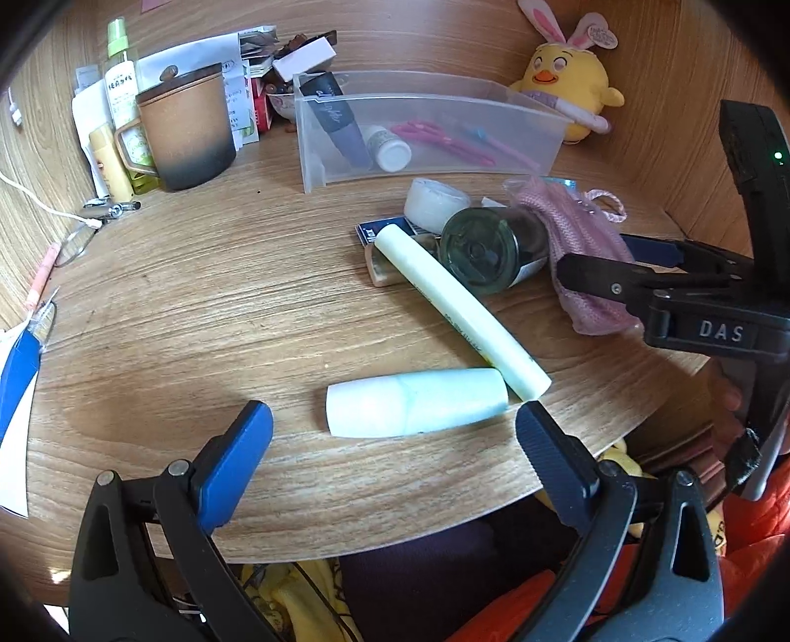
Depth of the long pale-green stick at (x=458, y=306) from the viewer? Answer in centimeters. Its depth is about 13.0 cm.
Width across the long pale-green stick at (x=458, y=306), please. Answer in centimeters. 1.6 cm, roughly.
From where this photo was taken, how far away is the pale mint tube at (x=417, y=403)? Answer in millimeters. That's 109 mm.
